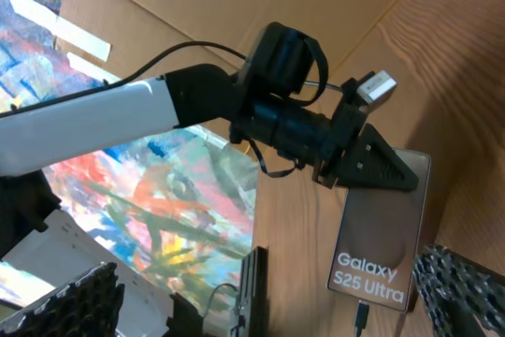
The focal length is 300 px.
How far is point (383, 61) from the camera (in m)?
0.547
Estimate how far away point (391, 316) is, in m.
0.302
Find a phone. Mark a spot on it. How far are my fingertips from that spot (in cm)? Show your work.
Where the fingertips would meet: at (254, 278), depth: about 9.5 cm
Phone: at (382, 220), depth: about 30.1 cm
Ahead = object depth - fingertip depth = 30.1 - 9.5 = 20.6 cm
Right of the fingertips: about 12.6 cm
Down from the fingertips: about 1.8 cm
Total distance = sqrt(ahead^2 + right^2 + down^2) = sqrt(20.6^2 + 12.6^2 + 1.8^2) = 24.2 cm
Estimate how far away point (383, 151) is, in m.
0.304
